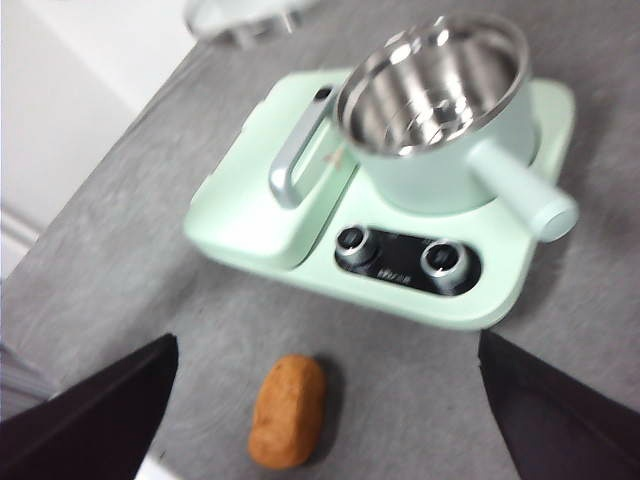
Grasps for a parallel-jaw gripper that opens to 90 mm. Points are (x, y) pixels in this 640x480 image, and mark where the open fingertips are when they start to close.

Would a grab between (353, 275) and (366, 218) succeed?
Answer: No

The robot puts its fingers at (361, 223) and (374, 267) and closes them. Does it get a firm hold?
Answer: No

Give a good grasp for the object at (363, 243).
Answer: [[327, 234], [394, 262]]

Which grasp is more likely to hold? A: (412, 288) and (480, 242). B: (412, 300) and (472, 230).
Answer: A

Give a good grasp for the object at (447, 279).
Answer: [[415, 282], [481, 252]]

